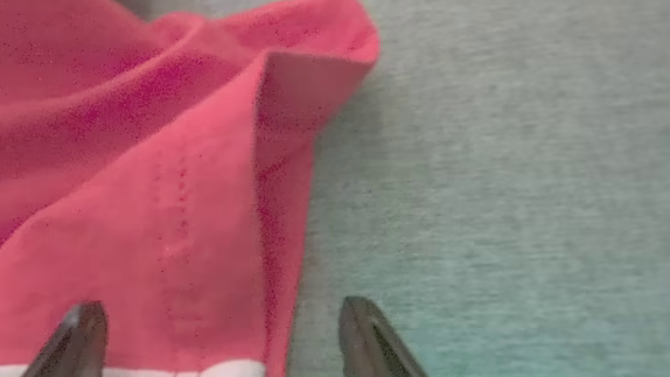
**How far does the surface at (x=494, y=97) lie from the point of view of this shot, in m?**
Roughly 0.14 m from the viewpoint.

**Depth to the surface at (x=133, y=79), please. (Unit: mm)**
It's 117 mm away.

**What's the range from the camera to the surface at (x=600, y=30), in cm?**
It's about 15 cm away.

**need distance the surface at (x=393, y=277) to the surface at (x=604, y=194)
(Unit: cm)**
I get 4 cm.

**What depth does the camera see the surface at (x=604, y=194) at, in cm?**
It's about 12 cm away.

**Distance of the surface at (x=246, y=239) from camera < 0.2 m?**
Yes

